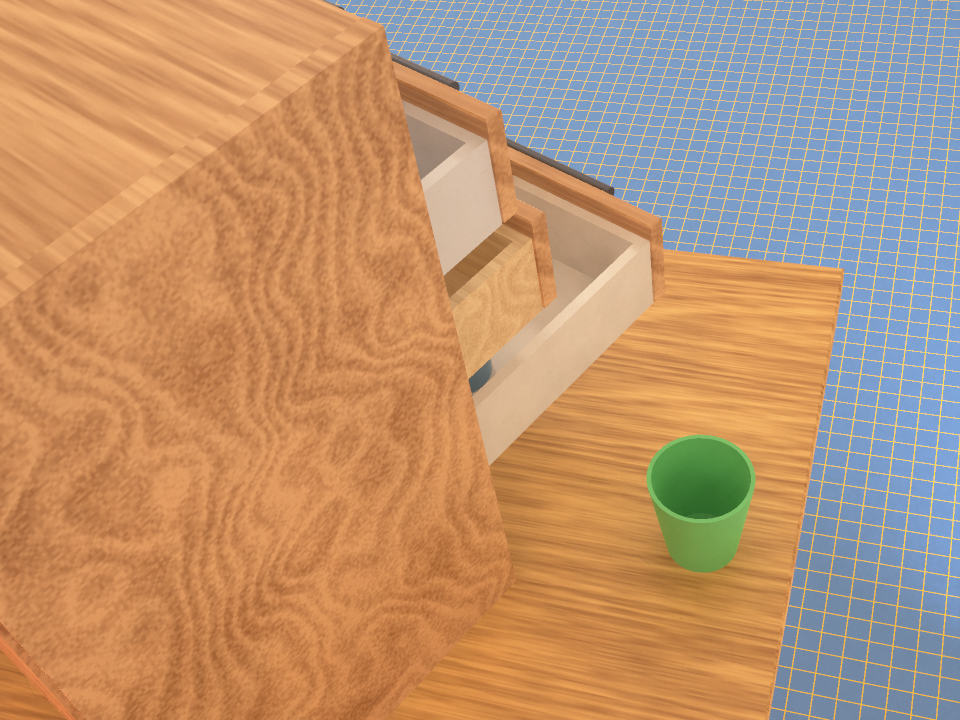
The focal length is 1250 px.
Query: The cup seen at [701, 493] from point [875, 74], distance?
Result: Roughly 166.1 cm.
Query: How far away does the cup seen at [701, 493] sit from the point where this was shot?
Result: Roughly 88.4 cm.
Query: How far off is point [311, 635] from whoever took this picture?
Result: Roughly 71.7 cm.
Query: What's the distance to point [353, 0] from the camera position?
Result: Roughly 272.9 cm.
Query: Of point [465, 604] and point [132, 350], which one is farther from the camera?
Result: Point [465, 604].
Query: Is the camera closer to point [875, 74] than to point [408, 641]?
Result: No.
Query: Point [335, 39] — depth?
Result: Roughly 53.8 cm.
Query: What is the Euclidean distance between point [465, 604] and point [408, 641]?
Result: Roughly 5.5 cm.
